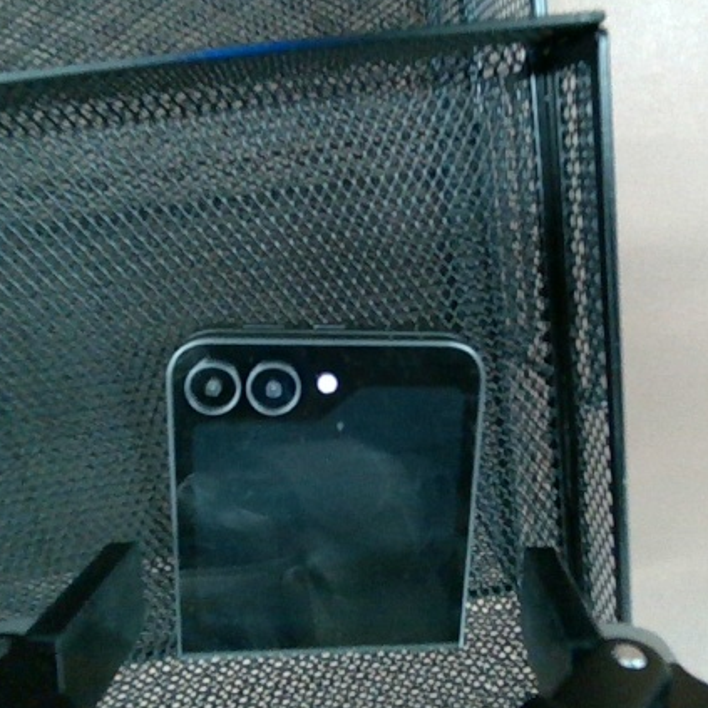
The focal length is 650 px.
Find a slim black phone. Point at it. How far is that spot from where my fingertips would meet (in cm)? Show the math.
Where the fingertips would meet: at (338, 563), depth: about 16.4 cm
Slim black phone: at (322, 449), depth: about 15.1 cm
Ahead = object depth - fingertip depth = 15.1 - 16.4 = -1.3 cm
Right of the fingertips: about -0.3 cm
Down from the fingertips: about -3.1 cm
Total distance = sqrt(ahead^2 + right^2 + down^2) = sqrt((-1.3)^2 + (-0.3)^2 + (-3.1)^2) = 3.4 cm
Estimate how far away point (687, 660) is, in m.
0.360
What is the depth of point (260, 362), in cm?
14.7
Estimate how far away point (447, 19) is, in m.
0.266
